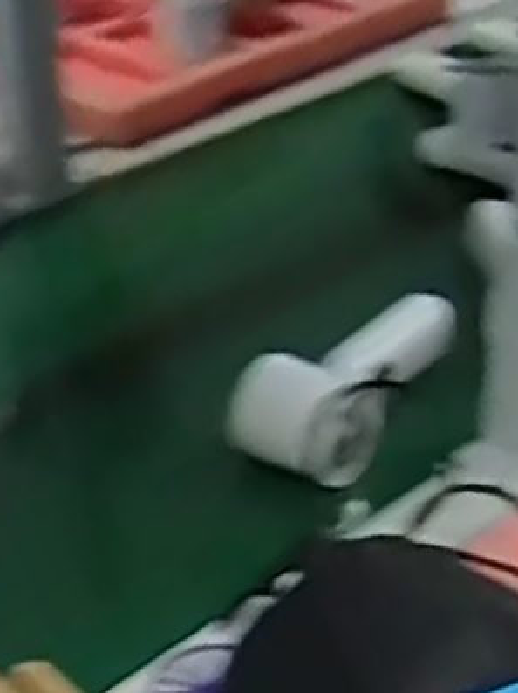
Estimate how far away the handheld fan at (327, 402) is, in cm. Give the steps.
Endpoints: (428, 292), (300, 476)
Actual size ≈ 11.6 cm
Size in pixels = √((428 - 300)² + (476 - 292)²) = 224 px
Focal length ≈ 1240 px
Distance = focal length · actual size / size in pixels = 1240 · 11.6 / 224 = 64.2 cm
